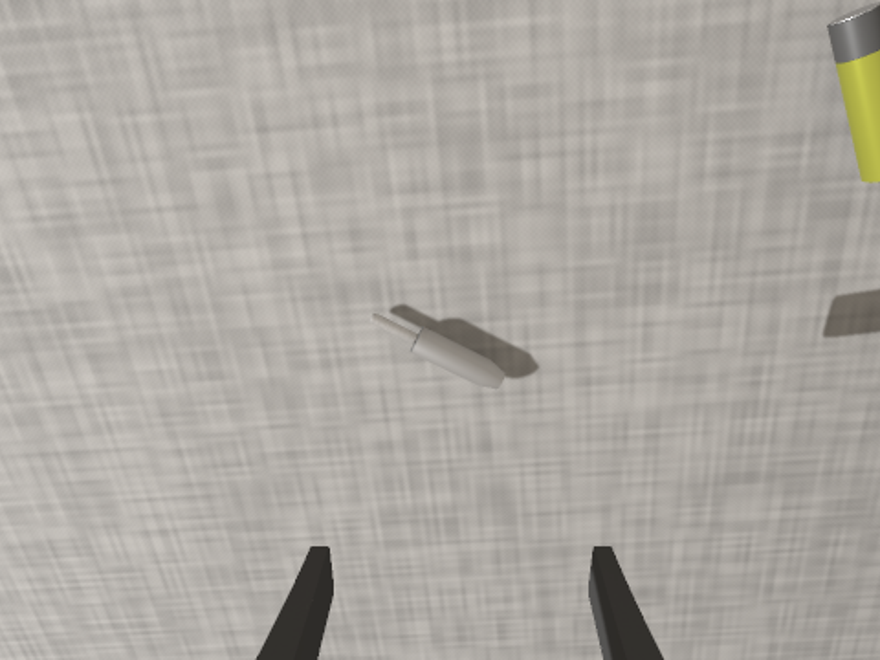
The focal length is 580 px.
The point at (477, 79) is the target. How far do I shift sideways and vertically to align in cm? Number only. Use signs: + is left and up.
[-0.5, 10.4]
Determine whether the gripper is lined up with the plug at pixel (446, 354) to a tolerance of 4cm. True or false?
true
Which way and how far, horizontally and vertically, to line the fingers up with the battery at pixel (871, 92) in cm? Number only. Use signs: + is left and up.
[-12.1, 10.1]
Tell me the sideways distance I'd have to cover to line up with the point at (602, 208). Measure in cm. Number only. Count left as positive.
-4.8
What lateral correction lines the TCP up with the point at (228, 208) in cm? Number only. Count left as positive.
7.9
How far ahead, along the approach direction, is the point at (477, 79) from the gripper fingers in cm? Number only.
9.6
